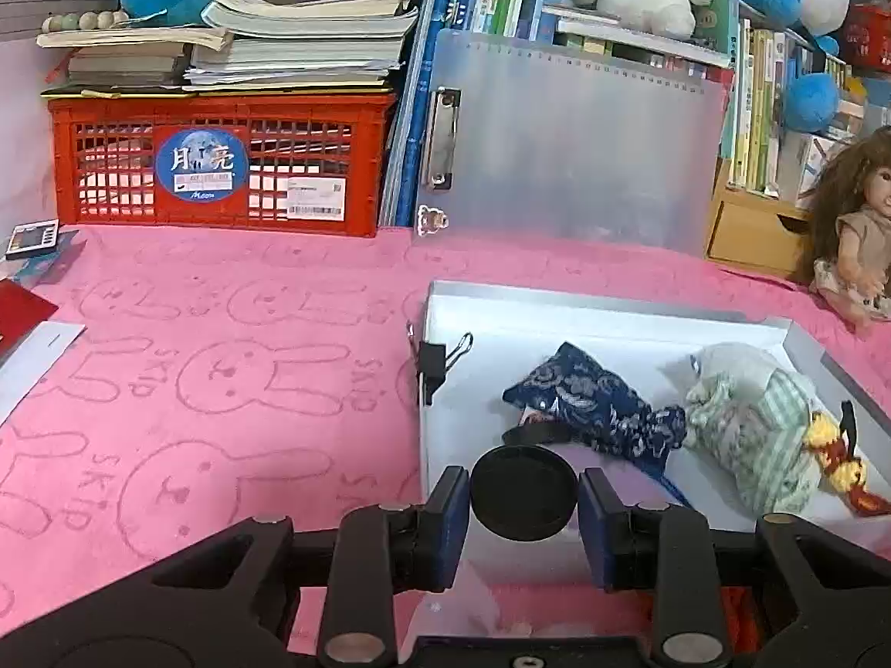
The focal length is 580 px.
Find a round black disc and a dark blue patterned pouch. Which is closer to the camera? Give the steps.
Round black disc: at (525, 491), depth ≈ 15.4 cm
Dark blue patterned pouch: at (592, 403), depth ≈ 29.4 cm
Compare the depths: 15.4 < 29.4
Answer: round black disc
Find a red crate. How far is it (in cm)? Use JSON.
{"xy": [220, 163], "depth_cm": 50.1}
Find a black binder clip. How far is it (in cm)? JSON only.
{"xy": [437, 361], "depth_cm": 30.7}
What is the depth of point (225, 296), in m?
0.400
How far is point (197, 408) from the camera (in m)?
0.282
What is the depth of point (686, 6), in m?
0.582
